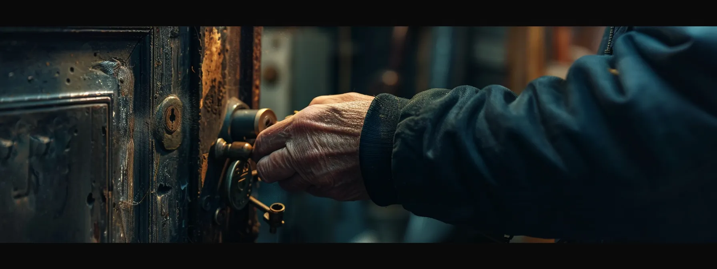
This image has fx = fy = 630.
Relative to the camera, the door lock at (x=241, y=157) sits at a depth of 60.5 centimetres.
From the lens, the lock plate at (x=238, y=184) is about 61.8 centimetres away.
Straight-line distance, the door lock at (x=241, y=157) to the lock plate at (x=238, y=184): 3.1 centimetres.
By my estimate, the jacket cuff is 54.9 centimetres from the camera.
A string stretched from the jacket cuff at (x=380, y=148) to the lock cylinder at (x=244, y=121) would measure 14.6 centimetres.
The camera is separated from the spot at (x=545, y=200) by 49.1 centimetres.
Looking through the camera, the lock cylinder at (x=244, y=121) is about 61.2 centimetres away.
